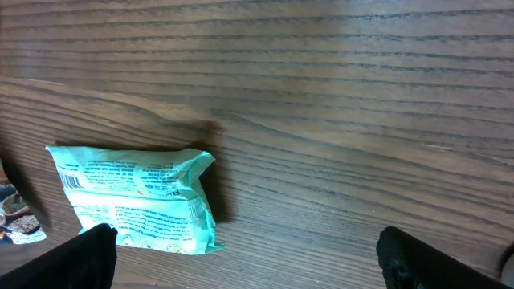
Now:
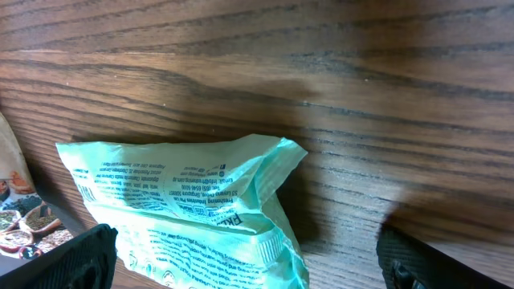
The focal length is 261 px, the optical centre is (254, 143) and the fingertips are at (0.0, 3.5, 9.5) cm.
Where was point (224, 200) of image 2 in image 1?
[171, 181]
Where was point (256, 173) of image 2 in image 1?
[189, 168]
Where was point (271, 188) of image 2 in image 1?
[196, 175]
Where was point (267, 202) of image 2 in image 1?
[193, 183]
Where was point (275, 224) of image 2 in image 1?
[198, 195]
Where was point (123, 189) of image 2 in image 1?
[107, 176]
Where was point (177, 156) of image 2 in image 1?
[144, 158]
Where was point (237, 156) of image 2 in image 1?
[179, 159]
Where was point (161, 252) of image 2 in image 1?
[123, 222]
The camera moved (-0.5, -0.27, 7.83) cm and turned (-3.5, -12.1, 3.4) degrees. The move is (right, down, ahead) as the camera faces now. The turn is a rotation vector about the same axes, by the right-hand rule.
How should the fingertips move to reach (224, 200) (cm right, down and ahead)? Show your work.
In image 1: (171, 181)
Lens distortion: small
With the camera's turn undone = (171, 181) rotated by (3.5, 12.1, -3.4) degrees = (231, 167)
Parallax in y = 167 - 200 = -33 px
Pixels from centre = 167 - 143 = 24 px
Depth = (focal length * move down - pixels from centre * move ahead) / parallax = (261 * (-0.27) - 24 * 7.83) / (-33) = (-70.47 - 187.92) / (-33) = -258.39 / (-33) = 7.8 cm
Right of the camera = (x - centre x) * depth / focal length = (224 - 254) * 7.8 / 261 = -0.9 cm
Down from the camera = (y - centre y) * depth / focal length = (200 - 143) * 7.8 / 261 = 1.7 cm
Offset = (right, down, depth) - fingertips = (-0.9, 1.7, 7.8) - (0.0, 3.5, 9.5) = (-0.9, -1.8, -1.7) cm
Between the fingers? no
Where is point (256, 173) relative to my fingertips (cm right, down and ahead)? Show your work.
In image 1: (189, 168)
Lens distortion: small, but the parallax is too slight for a reliable depth
Estimated depth ~ 7.5 cm
Right of the camera = (x - centre x) * depth / focal length = (256 - 254) * 7.5 / 261 = 0.1 cm
Down from the camera = (y - centre y) * depth / focal length = (173 - 143) * 7.5 / 261 = 0.9 cm
Offset = (right, down, depth) - fingertips = (0.1, 0.9, 7.5) - (0.0, 3.5, 9.5) = (0.1, -2.6, -2.0) cm
Between the fingers? no
